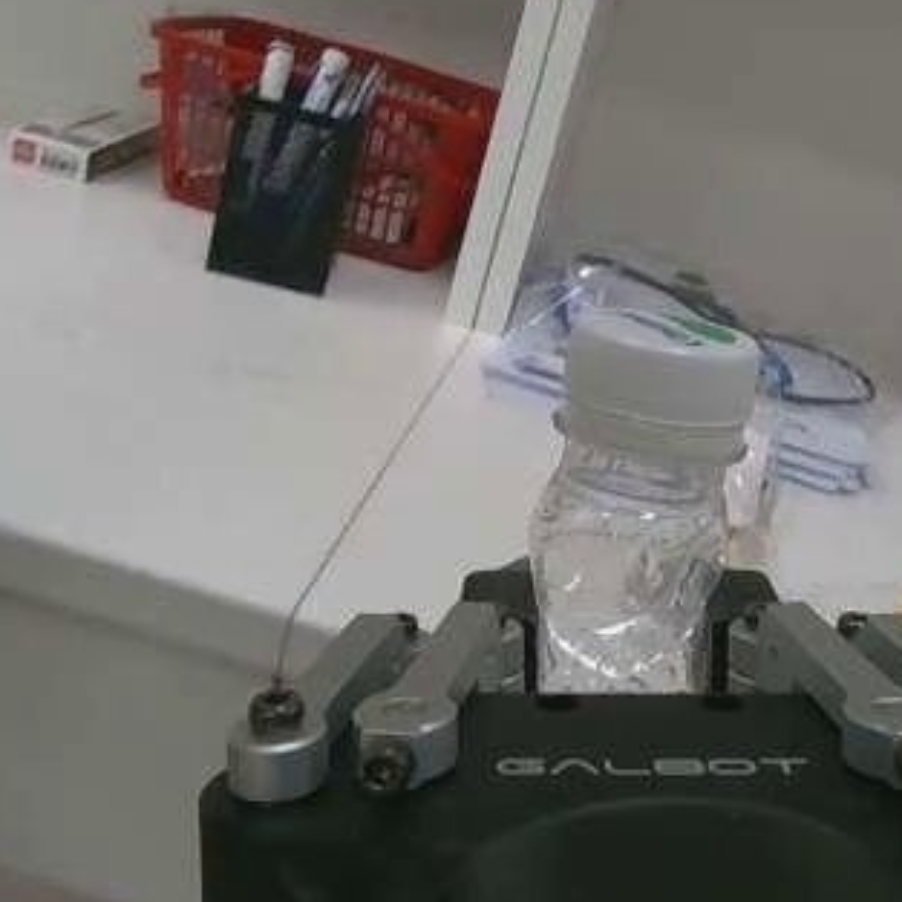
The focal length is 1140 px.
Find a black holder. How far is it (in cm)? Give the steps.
Position in the image: (292, 157)
Opposite edges: (265, 280), (302, 114)
Apparent size = sqrt((302 - 265)**2 + (280 - 114)**2) = 170 px
Real size ~ 10.1 cm
Depth = focal length * real size / apparent size = 1140 * 10.1 / 170 = 67.7 cm
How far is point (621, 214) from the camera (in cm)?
92.0
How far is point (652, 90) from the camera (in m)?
0.885
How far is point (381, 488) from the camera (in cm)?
48.9
